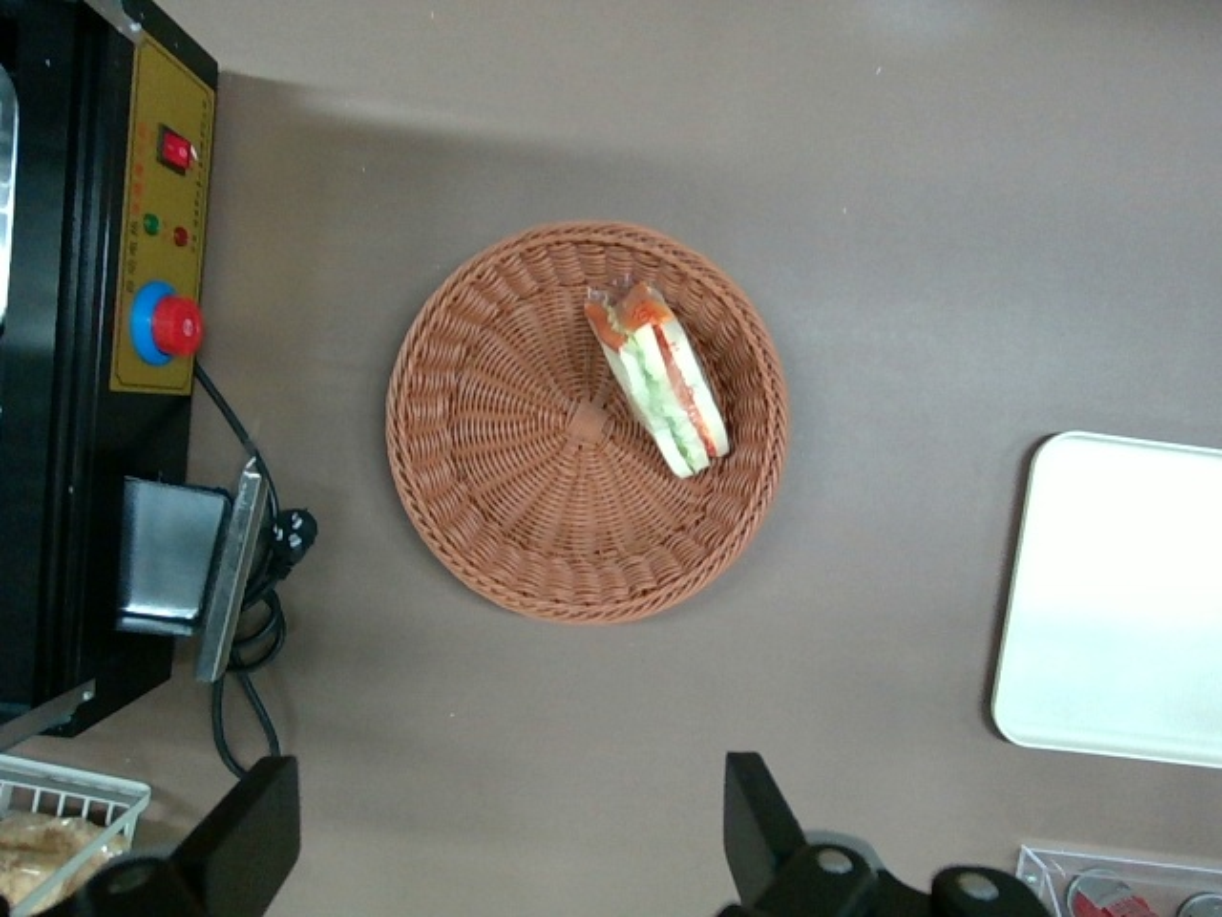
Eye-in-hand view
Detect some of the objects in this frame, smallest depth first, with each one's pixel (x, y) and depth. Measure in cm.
- wrapped sandwich: [648, 350], 46.8 cm
- round wicker basket: [516, 455], 57.6 cm
- white plastic basket: [115, 805], 58.5 cm
- white rectangular tray: [1112, 640], 61.2 cm
- clear plastic container: [1165, 885], 62.8 cm

